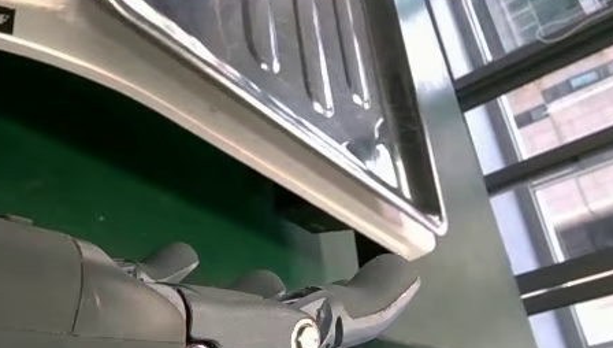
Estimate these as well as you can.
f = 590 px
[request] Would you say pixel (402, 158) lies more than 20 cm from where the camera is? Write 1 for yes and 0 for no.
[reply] 1
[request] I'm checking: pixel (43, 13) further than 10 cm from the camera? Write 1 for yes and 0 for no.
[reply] 1
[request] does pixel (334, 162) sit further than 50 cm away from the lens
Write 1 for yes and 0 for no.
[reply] 0
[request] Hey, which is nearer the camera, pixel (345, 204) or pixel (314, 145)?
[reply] Pixel (314, 145).
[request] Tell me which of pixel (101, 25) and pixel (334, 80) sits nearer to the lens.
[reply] Pixel (101, 25).
